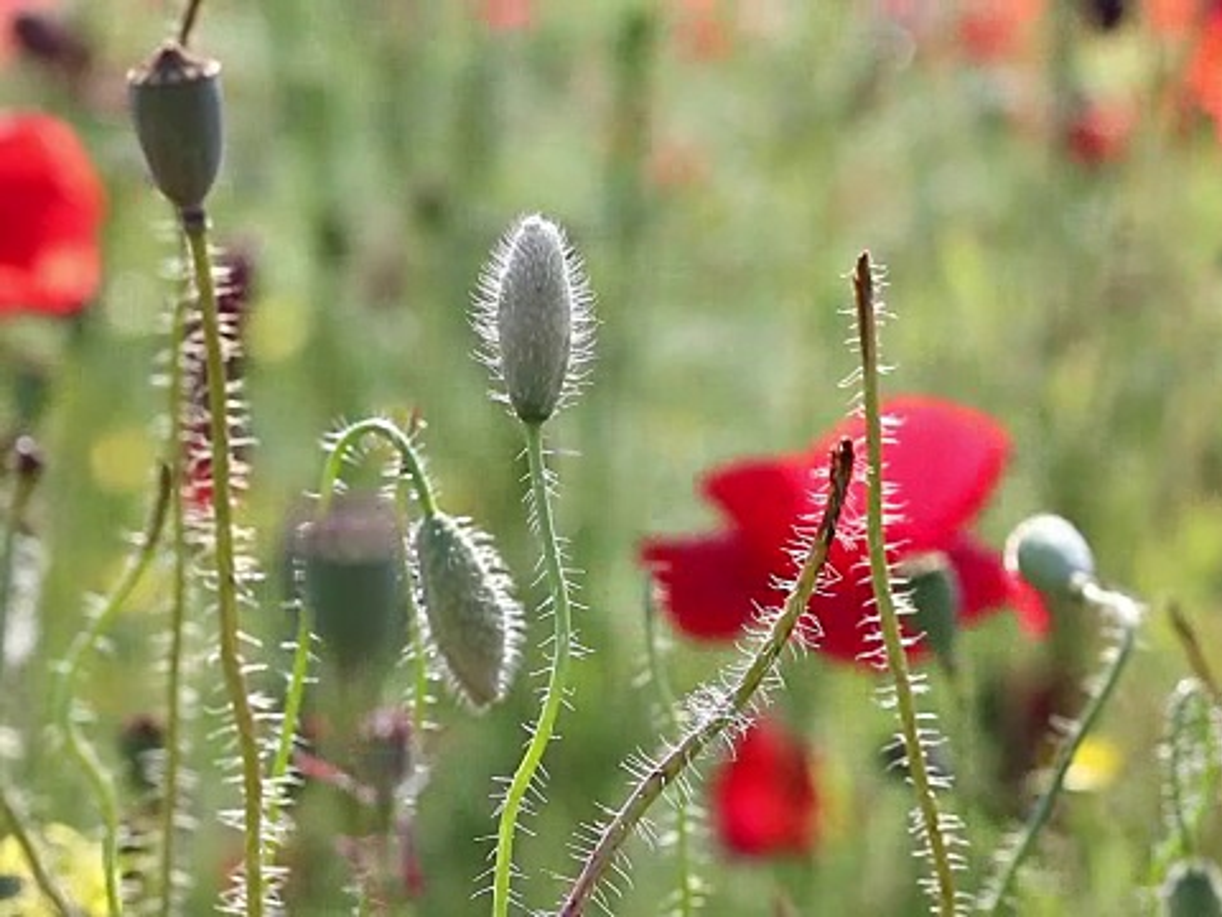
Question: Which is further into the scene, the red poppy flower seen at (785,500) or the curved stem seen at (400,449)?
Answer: red poppy flower

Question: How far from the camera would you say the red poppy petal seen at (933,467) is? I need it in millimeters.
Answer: 592

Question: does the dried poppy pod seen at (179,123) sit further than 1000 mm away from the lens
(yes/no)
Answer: No.

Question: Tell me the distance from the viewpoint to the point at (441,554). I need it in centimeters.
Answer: 43.6

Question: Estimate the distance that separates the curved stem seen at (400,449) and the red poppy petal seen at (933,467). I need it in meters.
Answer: 0.160

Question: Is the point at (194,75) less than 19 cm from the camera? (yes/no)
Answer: No.

